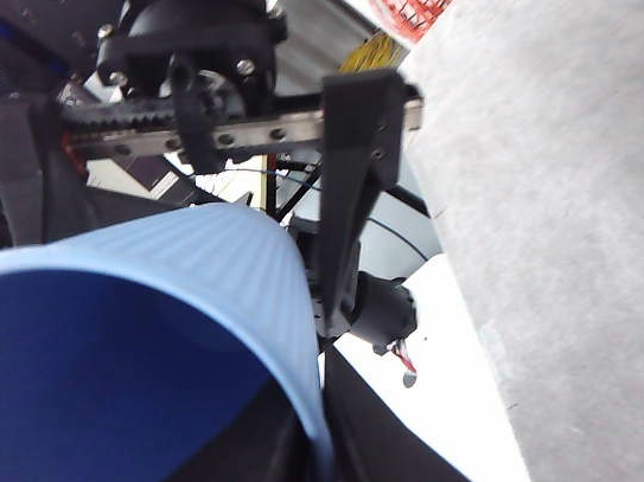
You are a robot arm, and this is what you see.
The spot at <396, 299> — depth?
around 20.0 in
Where along the depth axis is the spot at <522, 230>, counting from the camera?
around 17.6 in
Tell me the distance from the camera to the spot at <489, 364>.
around 16.4 in
